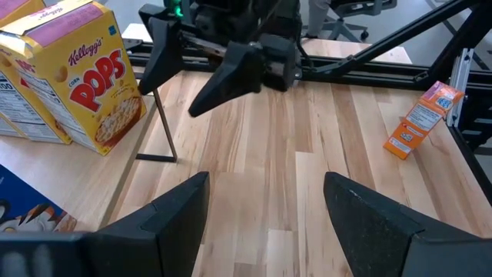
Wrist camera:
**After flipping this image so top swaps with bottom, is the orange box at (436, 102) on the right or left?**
right

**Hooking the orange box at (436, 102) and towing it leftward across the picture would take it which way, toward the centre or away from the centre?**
toward the centre

